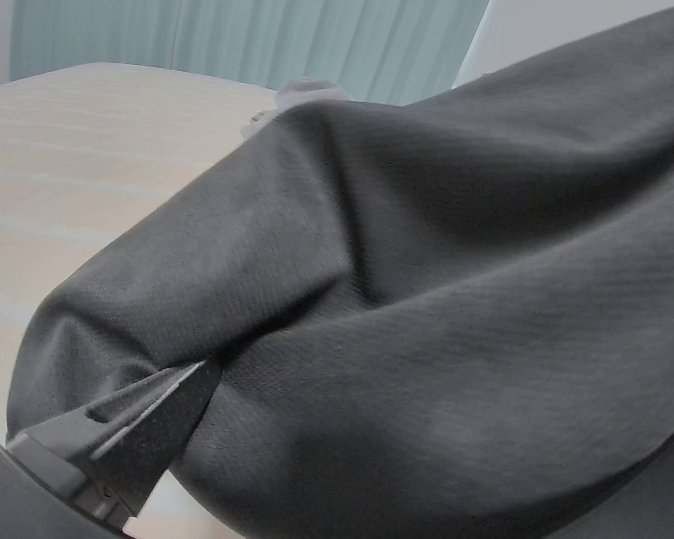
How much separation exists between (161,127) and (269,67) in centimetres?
122.0

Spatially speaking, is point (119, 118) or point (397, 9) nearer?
point (119, 118)

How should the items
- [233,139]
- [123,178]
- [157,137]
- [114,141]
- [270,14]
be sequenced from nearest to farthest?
[123,178]
[114,141]
[157,137]
[233,139]
[270,14]

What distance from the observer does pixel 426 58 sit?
117.4cm

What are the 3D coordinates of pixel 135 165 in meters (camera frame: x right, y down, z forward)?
(-0.228, -0.110, 0.223)

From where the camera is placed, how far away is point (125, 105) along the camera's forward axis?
0.344 metres

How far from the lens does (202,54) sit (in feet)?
3.319

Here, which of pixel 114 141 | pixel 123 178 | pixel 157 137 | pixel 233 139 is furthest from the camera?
pixel 233 139

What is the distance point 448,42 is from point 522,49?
538mm

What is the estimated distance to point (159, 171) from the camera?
0.753ft

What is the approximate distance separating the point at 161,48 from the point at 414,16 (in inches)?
58.62

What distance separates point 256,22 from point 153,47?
638 millimetres

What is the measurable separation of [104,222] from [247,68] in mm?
1485

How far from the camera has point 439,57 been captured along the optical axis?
1166mm

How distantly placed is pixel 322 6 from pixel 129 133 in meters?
1.380

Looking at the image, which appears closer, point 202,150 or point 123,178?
point 123,178

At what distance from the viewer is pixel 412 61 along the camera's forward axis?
1.185 m

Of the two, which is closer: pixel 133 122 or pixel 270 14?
pixel 133 122

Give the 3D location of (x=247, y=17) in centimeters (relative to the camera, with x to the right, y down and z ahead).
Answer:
(-49.1, -132.7, 91.4)

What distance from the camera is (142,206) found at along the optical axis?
18.5 cm

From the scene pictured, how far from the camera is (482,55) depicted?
0.998 meters

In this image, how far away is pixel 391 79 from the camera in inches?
49.63

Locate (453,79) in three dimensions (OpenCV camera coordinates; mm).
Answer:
(768, -1204, 1266)
